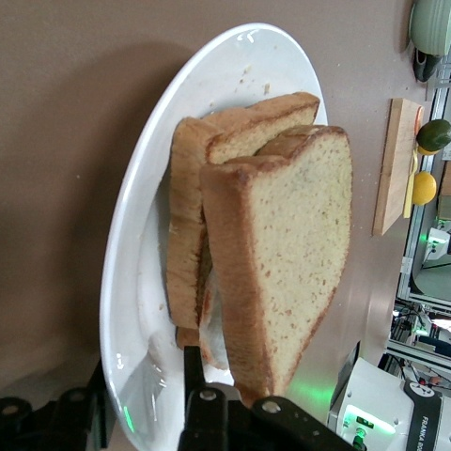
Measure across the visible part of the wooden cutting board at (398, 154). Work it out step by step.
Physical span: about 23.4 cm
Opposite edges: (388, 228), (407, 101)
Apparent span = sqrt((407 - 388)^2 + (228 - 101)^2) = 128 px
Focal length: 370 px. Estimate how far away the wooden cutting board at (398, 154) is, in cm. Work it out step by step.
Depth = focal length * physical span / apparent span = 370 * 23.4 / 128 = 67.6 cm
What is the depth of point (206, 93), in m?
0.148
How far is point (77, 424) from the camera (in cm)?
9.9
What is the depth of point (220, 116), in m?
0.149
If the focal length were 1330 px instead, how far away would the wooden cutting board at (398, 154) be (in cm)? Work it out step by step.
Depth = focal length * physical span / apparent span = 1330 * 23.4 / 128 = 243.1 cm
